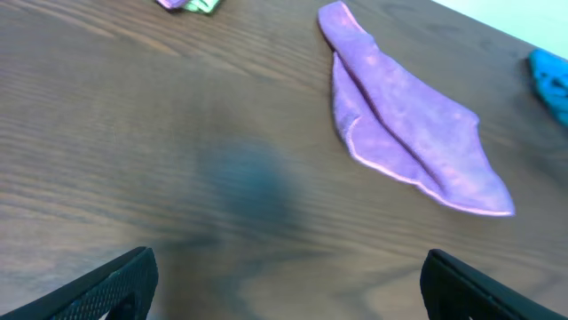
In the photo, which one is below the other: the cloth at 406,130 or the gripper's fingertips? The gripper's fingertips.
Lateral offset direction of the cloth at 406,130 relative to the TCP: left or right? Right.
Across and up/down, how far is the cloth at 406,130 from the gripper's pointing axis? Right: 138 mm, down: 41 mm.
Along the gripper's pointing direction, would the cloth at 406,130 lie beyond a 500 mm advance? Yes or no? No.
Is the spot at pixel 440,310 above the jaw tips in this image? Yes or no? No.
